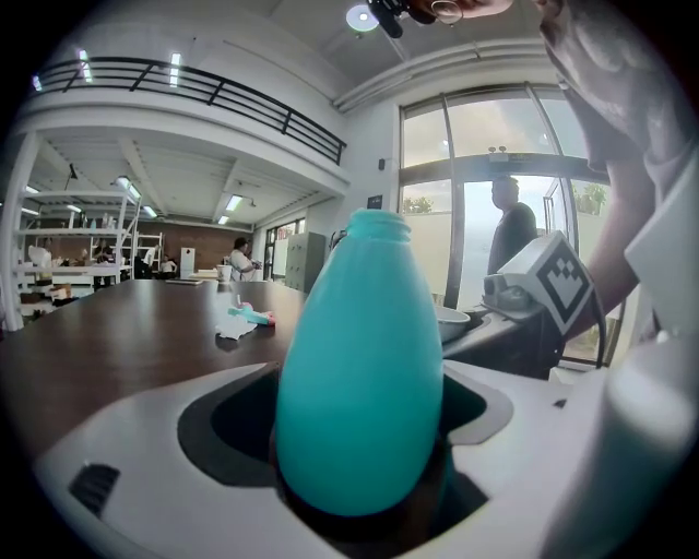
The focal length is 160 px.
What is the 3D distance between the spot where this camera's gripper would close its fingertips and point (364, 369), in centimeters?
5.0

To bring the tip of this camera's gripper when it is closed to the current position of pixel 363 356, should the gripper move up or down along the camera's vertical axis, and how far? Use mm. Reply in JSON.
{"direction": "up", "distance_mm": 22}

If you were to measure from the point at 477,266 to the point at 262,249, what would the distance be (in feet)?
20.666

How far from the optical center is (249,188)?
316.1cm

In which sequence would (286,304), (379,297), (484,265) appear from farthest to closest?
1. (484,265)
2. (286,304)
3. (379,297)

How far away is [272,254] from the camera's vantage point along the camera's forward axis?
218.75 inches

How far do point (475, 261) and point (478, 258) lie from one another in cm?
6.2

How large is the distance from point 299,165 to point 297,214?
214.2 cm

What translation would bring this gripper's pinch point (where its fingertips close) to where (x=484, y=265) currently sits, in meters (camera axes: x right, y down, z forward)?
(1.726, -0.256, 1.703)

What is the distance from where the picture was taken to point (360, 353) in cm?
6.5

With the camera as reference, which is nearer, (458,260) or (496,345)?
(496,345)

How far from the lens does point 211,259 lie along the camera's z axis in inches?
196.88

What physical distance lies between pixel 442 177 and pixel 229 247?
6.886 m

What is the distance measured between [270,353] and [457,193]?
2746 mm

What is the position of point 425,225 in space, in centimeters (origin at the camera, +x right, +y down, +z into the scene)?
(115.6, -87.8, 238.8)

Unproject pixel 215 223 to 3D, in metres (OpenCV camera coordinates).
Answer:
(-5.025, -2.151, 4.896)

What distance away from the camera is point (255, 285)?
739 mm

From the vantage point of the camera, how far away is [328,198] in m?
3.329

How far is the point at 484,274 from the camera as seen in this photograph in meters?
1.811

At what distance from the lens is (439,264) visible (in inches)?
89.26

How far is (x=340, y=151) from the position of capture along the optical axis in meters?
3.010

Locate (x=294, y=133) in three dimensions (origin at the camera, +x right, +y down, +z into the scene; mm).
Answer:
(-1009, -2604, 2239)

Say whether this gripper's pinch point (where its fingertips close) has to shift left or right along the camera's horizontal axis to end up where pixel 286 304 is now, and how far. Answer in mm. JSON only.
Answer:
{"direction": "left", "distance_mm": 206}

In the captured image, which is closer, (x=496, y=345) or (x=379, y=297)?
(x=379, y=297)

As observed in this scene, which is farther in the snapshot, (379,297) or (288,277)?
(288,277)

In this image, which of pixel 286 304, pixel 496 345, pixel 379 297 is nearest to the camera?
pixel 379 297

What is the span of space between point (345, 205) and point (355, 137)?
5.357ft
